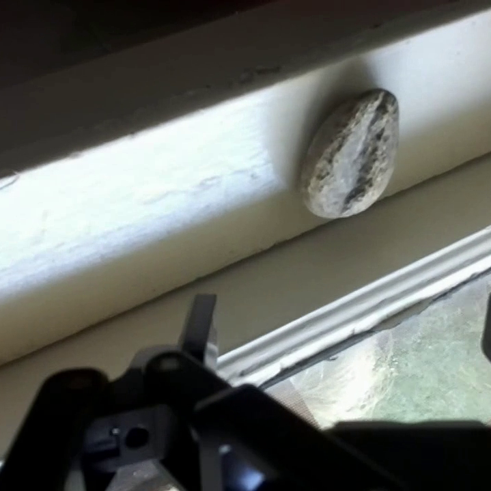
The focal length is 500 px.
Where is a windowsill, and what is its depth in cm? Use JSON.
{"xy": [46, 239], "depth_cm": 19.4}
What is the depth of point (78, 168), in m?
0.18
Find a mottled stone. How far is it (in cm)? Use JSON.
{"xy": [352, 155], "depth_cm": 20.3}
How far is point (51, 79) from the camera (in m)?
0.29
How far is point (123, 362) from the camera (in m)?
0.21
